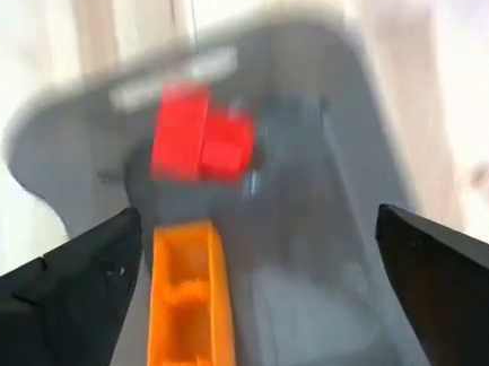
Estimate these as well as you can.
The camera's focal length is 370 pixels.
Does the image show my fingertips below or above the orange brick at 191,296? above
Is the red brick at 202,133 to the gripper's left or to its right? left
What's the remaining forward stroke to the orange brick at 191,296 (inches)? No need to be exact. 2 inches
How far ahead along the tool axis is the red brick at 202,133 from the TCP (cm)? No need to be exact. 4 centimeters
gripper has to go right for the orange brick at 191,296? no
